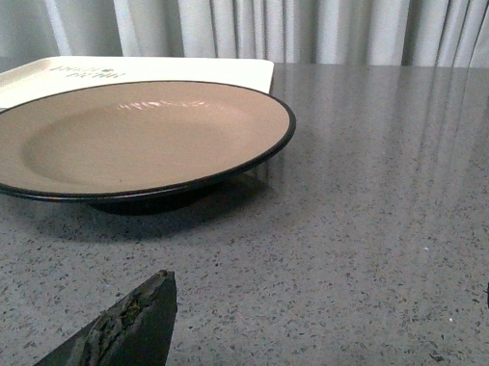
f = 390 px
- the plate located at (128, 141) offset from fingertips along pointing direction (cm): 21.5
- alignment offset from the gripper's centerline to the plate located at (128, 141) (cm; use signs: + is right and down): -14.1, 4.7
